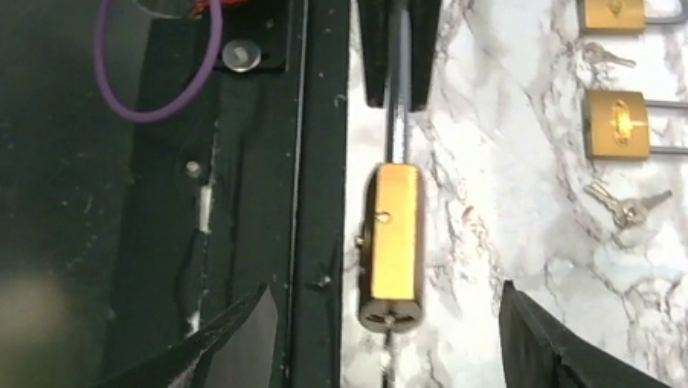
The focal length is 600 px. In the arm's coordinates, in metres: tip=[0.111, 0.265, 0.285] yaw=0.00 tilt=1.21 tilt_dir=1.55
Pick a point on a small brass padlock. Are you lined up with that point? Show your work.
Small brass padlock: at (392, 237)
Going straight down, the gripper lands at: (386, 305)
Gap right in the image: about 0.000 m
Gap up in the image: about 0.002 m
Image right, in the arm's axes = (cos(yaw), sin(yaw)) = (cos(0.00), sin(0.00)) = (1.000, 0.000)
Image up, in the arm's axes = (-sin(yaw), cos(yaw)) = (0.000, 1.000)
Move = gap right * image right + gap up * image up = 0.000 * (1.000, 0.000) + 0.002 * (0.000, 1.000) = (0.000, 0.002) m
New position = tip + move = (0.111, 0.265) + (0.000, 0.002) = (0.111, 0.267) m
Length of the move = sqrt(0.000^2 + 0.002^2) = 0.002 m
Lined up (within 0.02 m)? 0.002 < 0.02, so yes
